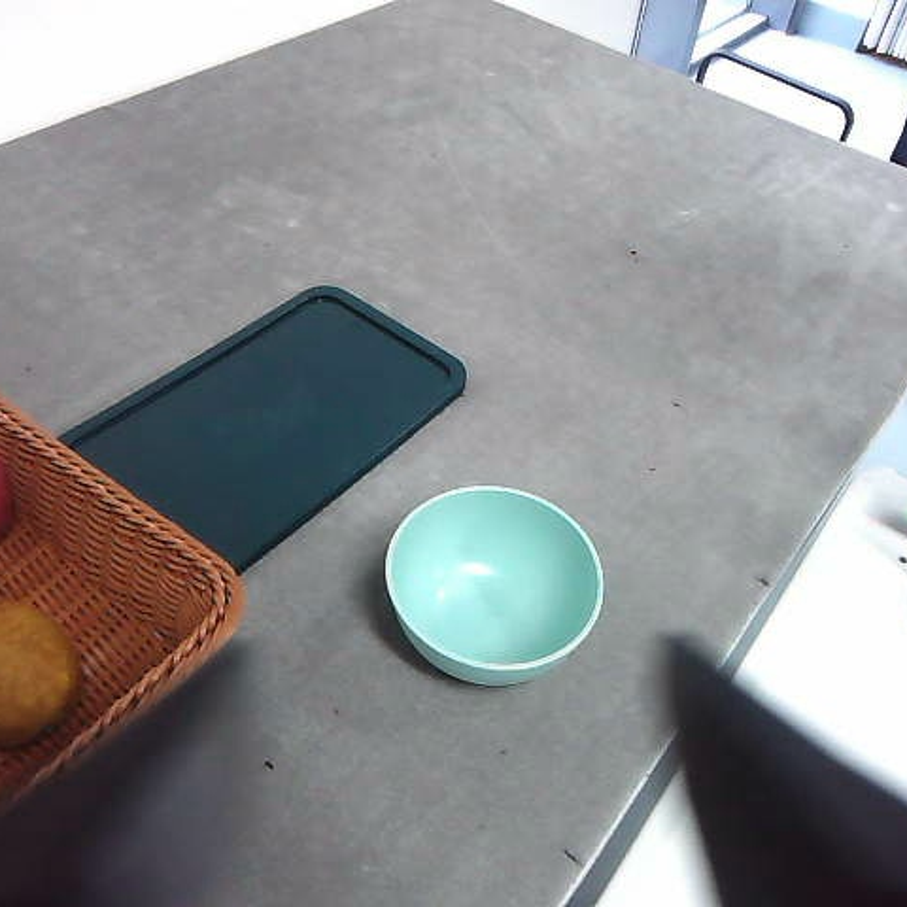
Prompt: Which of right or left would make the claim 'the yellow-brown fruit isn't on the gripper's ___' a lie, judging by the camera view?
Response: Left.

Prompt: If the arm reached for the image centre instead of the yellow-brown fruit, which way would it be off from the yellow-brown fruit, left or right?
Response: Right.

